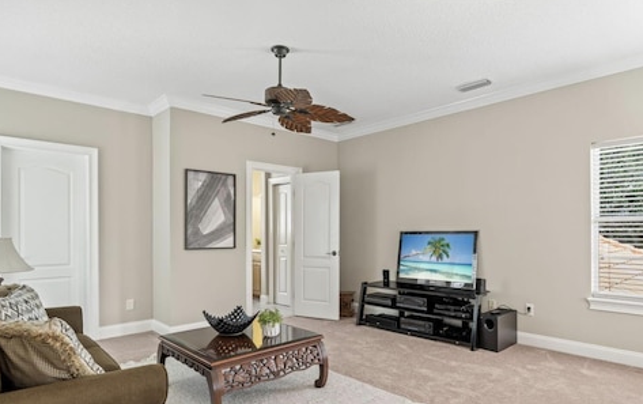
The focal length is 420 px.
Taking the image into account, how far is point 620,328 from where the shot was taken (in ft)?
11.9

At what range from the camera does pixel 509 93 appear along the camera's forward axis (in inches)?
176

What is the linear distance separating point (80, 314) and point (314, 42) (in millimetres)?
2808

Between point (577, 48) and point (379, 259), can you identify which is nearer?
point (577, 48)

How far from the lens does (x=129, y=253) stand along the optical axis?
503cm

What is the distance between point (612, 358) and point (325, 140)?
4.49 metres

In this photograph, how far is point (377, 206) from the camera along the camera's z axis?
5.91 m

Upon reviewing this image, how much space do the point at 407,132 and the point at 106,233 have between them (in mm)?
3854

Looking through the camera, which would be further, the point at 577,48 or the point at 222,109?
the point at 222,109

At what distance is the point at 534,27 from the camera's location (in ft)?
10.3

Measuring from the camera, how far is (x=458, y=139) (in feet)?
16.3

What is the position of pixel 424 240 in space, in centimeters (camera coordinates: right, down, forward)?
(128, 47, 511)

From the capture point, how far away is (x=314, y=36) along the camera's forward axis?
331cm

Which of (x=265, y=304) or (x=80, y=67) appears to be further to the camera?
(x=265, y=304)

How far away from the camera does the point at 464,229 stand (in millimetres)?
4871

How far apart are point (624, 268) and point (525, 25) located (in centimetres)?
234

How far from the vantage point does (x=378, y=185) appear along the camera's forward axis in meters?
5.92

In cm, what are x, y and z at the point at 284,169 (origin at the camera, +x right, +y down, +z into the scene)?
(-50, -45, 593)

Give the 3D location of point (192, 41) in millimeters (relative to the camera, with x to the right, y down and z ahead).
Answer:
(-1021, -1271, 3471)

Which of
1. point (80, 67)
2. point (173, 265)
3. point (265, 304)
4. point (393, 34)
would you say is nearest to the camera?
point (393, 34)

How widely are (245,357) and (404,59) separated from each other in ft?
9.13

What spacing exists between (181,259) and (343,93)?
2620 millimetres

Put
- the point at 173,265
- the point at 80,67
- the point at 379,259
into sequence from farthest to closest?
the point at 379,259 > the point at 173,265 > the point at 80,67
